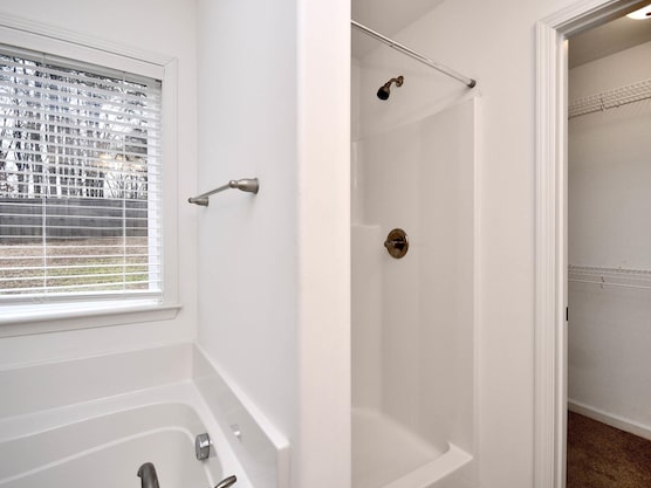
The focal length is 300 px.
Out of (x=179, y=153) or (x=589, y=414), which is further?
(x=589, y=414)

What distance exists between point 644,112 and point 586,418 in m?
2.11

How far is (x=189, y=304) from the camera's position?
1.47m

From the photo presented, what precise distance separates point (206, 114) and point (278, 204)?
2.90 ft

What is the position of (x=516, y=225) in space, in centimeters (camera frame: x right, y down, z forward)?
(79, -8, 128)

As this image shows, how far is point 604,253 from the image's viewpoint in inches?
85.0

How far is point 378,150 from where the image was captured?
6.20 feet

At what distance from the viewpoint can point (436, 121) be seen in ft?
5.06

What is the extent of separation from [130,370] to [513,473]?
66.6 inches

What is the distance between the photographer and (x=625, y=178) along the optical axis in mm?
2069

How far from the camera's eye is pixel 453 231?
4.84 ft

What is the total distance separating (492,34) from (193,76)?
1414 mm

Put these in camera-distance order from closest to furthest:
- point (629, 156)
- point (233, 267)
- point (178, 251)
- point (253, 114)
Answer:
point (253, 114) → point (233, 267) → point (178, 251) → point (629, 156)

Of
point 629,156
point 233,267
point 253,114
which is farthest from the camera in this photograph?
point 629,156

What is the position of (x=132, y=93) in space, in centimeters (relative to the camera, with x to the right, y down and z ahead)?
(-91, -71, 136)

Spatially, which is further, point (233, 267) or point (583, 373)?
point (583, 373)

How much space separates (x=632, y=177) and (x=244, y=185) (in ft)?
8.39

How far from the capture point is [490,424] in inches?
53.1

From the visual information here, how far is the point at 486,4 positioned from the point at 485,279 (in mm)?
1240

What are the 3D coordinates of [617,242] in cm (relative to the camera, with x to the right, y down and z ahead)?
(196, -1, 210)

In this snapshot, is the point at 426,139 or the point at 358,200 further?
the point at 358,200

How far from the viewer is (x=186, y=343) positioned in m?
1.44

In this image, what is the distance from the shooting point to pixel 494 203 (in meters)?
1.35
